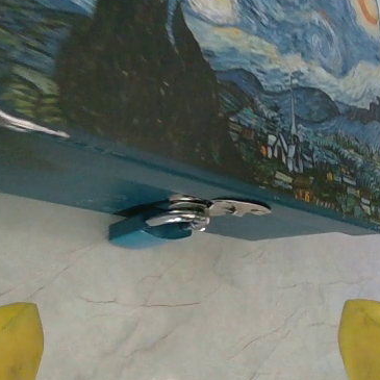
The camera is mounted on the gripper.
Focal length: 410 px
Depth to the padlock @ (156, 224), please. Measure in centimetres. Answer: 15
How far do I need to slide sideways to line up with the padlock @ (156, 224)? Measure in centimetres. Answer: 1 to the left
